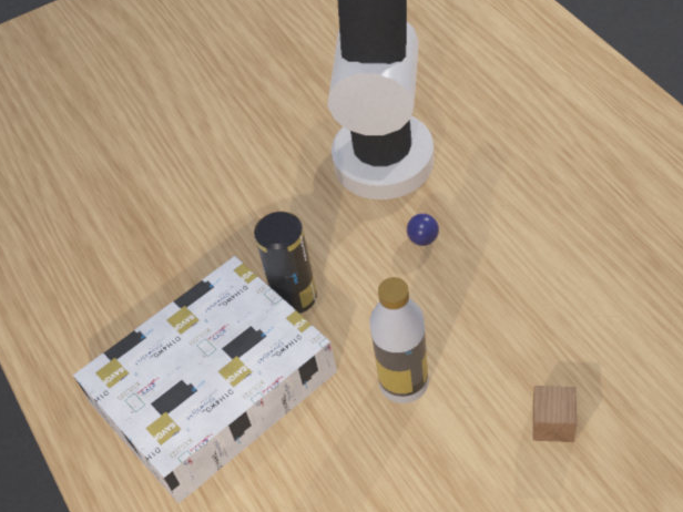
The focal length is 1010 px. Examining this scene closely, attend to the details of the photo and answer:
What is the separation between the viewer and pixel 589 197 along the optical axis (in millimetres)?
1253

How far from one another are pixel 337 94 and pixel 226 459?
0.423 meters

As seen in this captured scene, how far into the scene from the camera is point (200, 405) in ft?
3.477

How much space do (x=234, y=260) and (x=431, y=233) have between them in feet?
0.773

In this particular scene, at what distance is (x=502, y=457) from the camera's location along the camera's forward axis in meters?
1.056

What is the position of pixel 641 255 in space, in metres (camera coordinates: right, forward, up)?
(0.357, 1.192, 0.001)

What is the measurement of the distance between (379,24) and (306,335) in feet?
1.128

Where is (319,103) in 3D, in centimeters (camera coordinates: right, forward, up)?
(-3.0, 140.4, 21.0)

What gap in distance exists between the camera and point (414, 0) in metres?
1.516

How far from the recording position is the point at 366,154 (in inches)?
49.76

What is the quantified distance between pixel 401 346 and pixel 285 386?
5.64 inches

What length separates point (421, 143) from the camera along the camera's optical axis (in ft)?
4.234

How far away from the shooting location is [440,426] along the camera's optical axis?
1086mm

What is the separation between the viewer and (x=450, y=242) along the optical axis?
1.234 meters

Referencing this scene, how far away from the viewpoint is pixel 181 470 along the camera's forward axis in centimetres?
103.0

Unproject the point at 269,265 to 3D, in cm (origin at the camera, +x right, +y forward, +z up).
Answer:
(-7.8, 111.9, -1.0)

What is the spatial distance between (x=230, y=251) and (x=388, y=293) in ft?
1.108
